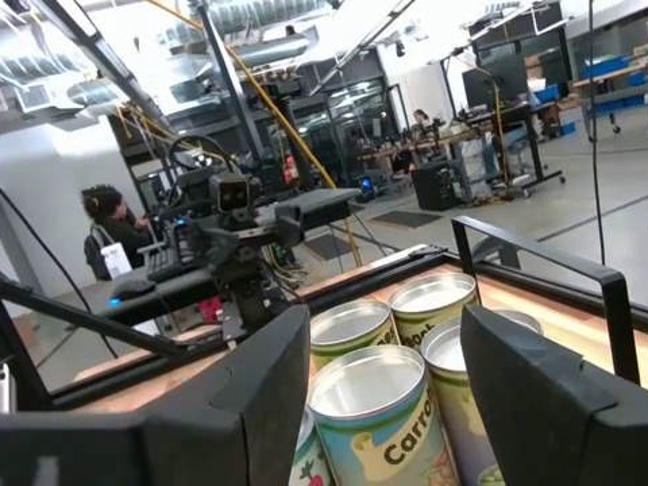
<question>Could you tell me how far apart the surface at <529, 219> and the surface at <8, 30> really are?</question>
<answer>roughly 4.6 meters</answer>
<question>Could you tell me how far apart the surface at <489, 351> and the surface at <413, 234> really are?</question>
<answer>roughly 4.0 meters</answer>
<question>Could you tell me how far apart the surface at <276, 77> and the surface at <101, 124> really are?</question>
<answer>roughly 2.0 meters</answer>
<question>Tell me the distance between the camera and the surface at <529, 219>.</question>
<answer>Somewhere near 3.5 meters.</answer>
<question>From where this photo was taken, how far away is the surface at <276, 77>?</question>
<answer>Maybe 5.0 meters.</answer>
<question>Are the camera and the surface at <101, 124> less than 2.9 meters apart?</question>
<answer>no</answer>
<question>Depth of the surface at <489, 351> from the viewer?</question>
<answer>Roughly 0.1 meters from the viewpoint.</answer>
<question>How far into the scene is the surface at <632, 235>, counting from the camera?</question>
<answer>About 2.6 meters from the camera.</answer>
